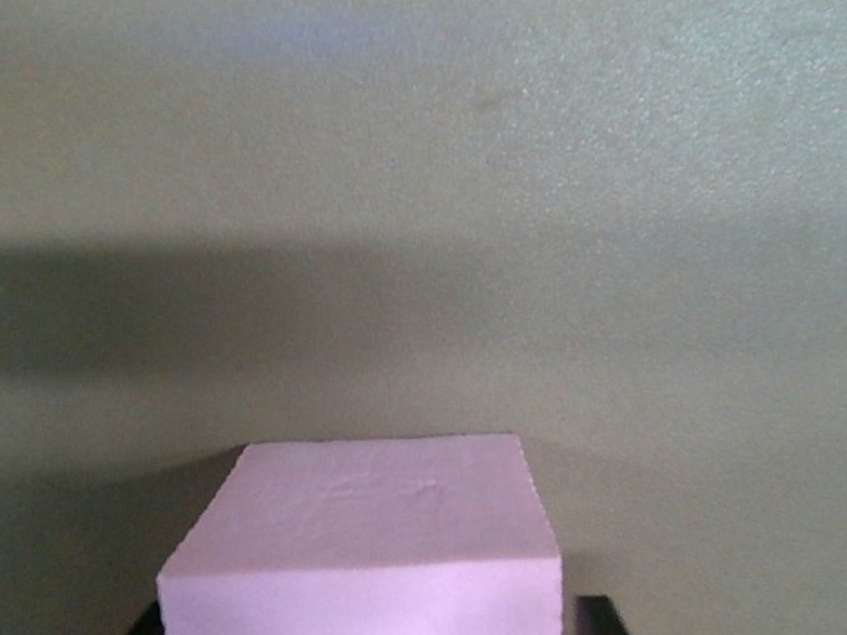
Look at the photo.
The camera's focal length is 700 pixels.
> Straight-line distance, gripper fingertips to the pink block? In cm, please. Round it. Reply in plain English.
Distance from the claw tips to the pink block is estimated at 6cm.
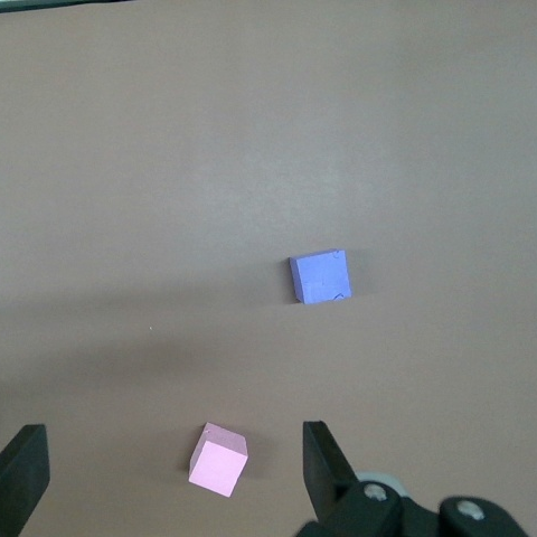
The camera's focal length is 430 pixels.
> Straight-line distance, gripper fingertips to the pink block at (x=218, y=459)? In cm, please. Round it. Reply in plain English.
Distance from the claw tips to the pink block at (x=218, y=459) is estimated at 44cm.
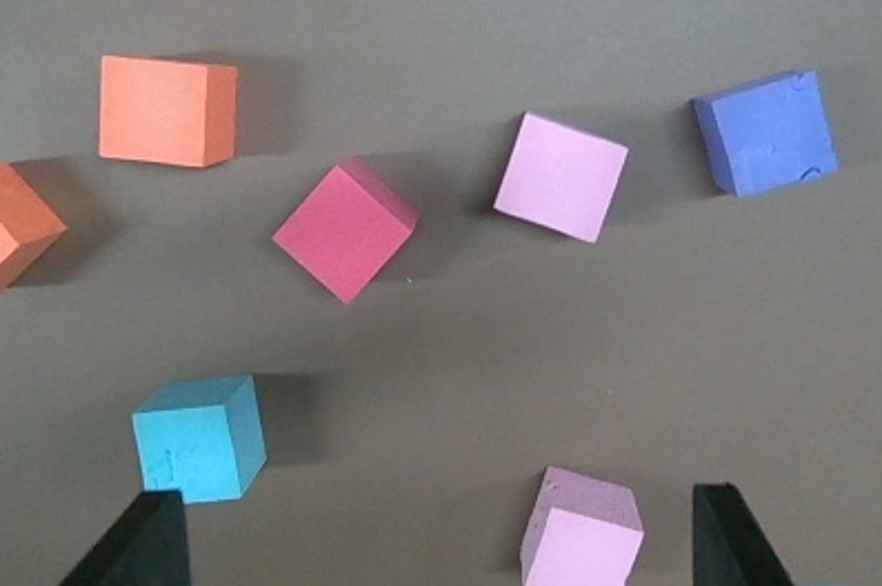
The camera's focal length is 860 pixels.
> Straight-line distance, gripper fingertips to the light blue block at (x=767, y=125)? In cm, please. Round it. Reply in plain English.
Distance from the claw tips to the light blue block at (x=767, y=125) is estimated at 38cm.
